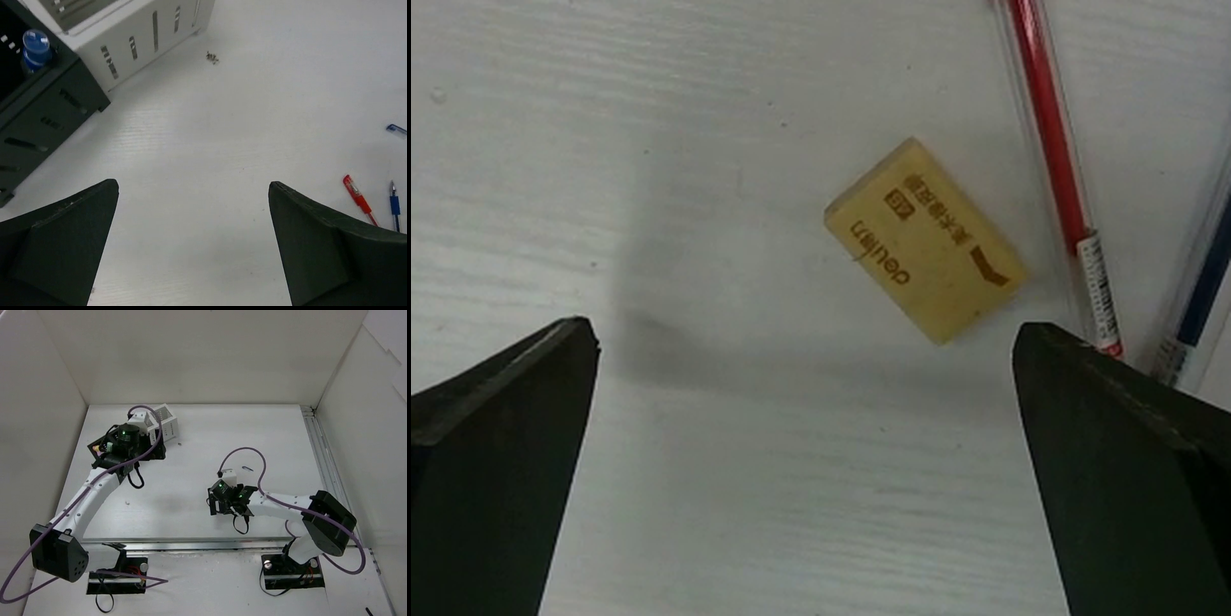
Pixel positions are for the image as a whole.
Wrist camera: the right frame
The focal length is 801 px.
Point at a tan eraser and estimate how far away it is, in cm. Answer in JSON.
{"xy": [928, 241], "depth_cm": 14.1}
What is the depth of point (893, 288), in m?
0.14
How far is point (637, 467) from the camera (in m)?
0.17
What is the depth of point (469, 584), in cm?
9.8
